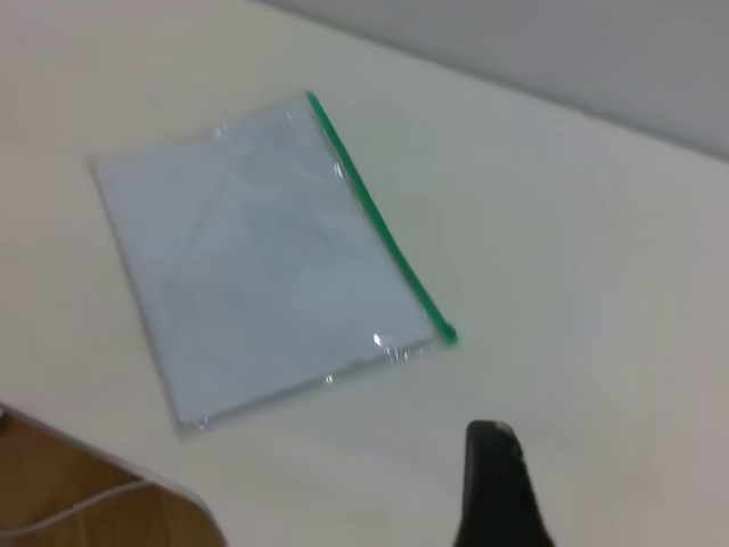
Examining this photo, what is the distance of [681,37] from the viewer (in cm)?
67.2

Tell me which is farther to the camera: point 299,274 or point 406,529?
point 299,274

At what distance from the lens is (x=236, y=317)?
0.585m

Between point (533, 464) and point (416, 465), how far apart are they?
9.0 centimetres

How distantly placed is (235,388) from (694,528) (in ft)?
1.174

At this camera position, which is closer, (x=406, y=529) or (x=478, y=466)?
(x=478, y=466)

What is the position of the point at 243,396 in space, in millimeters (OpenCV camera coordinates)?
(-90, 91, 543)

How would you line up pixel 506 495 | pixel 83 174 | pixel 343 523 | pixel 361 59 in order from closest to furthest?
pixel 506 495 < pixel 343 523 < pixel 83 174 < pixel 361 59

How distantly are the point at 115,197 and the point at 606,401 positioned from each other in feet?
1.545

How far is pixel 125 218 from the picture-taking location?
63.7cm

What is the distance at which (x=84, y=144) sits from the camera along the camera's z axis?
0.688 m

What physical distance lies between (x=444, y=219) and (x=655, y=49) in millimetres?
269

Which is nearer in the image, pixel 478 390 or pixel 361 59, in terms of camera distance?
pixel 478 390

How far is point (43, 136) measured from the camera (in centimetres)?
69.0

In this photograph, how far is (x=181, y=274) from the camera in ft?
1.989

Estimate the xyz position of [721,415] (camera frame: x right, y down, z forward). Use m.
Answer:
(0.296, 0.111, 0.571)

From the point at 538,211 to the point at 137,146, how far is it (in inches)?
15.90

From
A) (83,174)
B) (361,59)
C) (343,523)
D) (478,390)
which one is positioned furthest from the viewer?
(361,59)

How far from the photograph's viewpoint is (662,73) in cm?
70.7

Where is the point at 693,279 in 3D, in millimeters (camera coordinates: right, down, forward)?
(313, 0, 654)

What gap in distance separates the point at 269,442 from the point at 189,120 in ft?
1.207

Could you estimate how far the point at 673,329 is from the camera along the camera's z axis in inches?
24.32

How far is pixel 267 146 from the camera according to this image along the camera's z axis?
2.330ft
